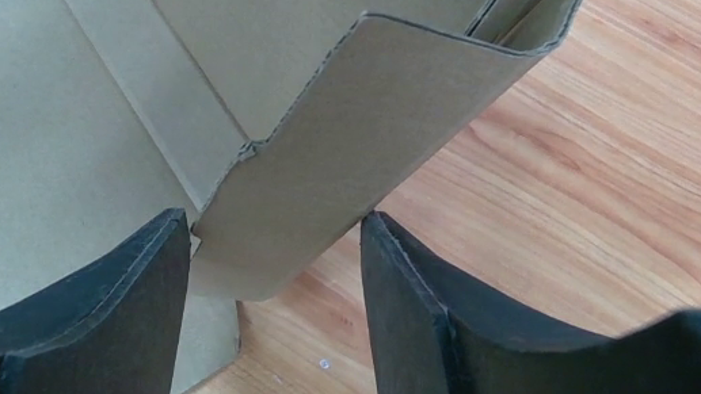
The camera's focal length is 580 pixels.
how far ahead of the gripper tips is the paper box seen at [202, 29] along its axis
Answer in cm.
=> ~9.0 cm
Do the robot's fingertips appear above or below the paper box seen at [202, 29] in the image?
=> Below
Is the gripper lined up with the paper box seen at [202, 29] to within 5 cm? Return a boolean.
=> True
